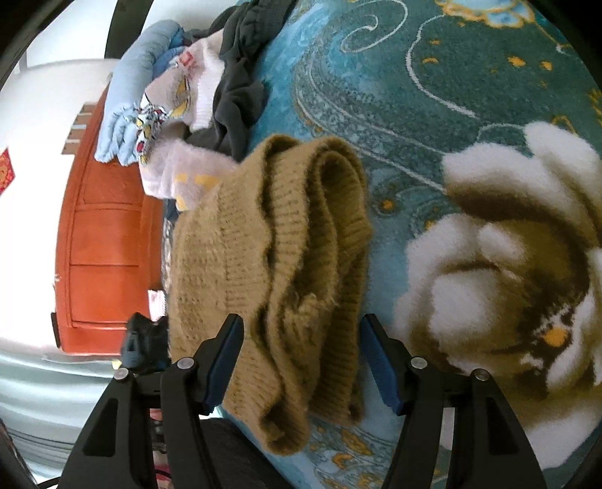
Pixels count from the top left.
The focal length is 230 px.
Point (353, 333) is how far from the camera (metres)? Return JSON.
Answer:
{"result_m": 0.117}
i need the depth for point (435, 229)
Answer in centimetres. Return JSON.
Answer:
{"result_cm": 9.2}
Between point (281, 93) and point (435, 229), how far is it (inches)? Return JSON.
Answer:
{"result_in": 8.8}
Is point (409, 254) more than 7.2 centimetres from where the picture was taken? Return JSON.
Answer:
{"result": true}
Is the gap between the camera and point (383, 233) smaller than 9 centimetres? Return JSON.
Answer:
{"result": false}
